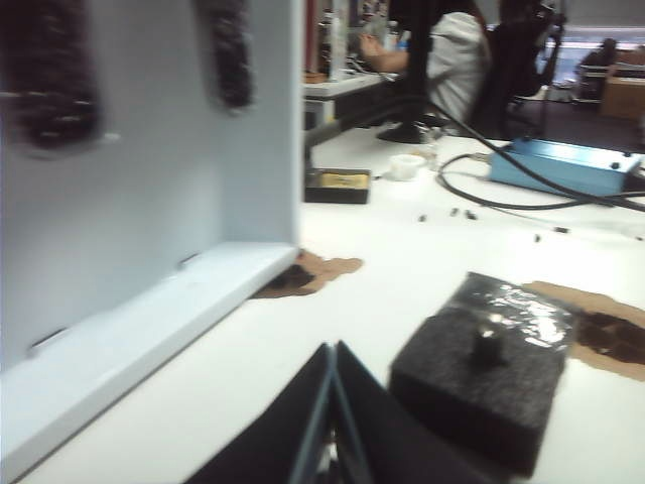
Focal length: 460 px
How far does point (384, 298) lie from the point of view of this shot?
32.2 cm
Is it more than 100 cm from the camera to point (516, 200)? Write 1 for yes and 0 for no.
0
Is it more than 48 cm from the camera to the sponge seen at (479, 387)? Write 1 for yes and 0 for no.
0
